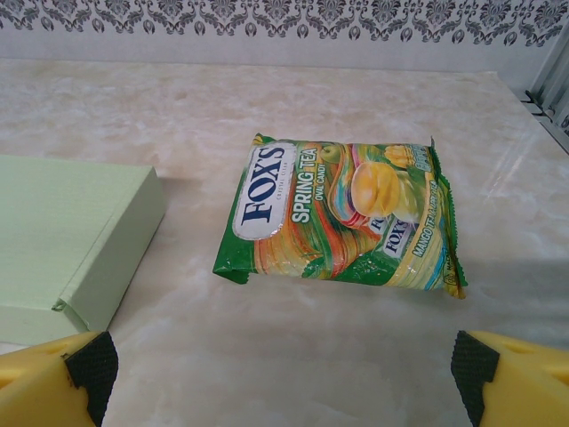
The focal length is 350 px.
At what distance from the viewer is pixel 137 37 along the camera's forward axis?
1.348 feet

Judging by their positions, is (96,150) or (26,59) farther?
(26,59)

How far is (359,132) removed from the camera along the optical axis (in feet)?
1.082

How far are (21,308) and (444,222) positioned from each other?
227mm

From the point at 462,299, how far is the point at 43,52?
52.4 cm

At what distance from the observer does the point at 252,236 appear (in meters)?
0.212

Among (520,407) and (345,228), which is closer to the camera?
(520,407)

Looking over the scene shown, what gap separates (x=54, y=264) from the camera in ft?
0.554

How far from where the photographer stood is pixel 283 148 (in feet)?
0.869

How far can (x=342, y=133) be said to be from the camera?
12.91 inches

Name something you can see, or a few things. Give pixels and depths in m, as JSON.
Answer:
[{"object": "green box", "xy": [62, 231], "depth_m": 0.183}]

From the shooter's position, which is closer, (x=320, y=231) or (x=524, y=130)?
(x=320, y=231)

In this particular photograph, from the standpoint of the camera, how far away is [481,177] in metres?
0.287

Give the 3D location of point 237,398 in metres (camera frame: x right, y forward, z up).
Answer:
(-0.023, 0.167, -0.087)

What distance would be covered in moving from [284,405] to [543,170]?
288 millimetres

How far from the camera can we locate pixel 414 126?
339 millimetres

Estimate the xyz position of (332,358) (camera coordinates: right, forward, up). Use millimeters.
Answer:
(25, 181, -73)

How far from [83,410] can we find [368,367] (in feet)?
0.449
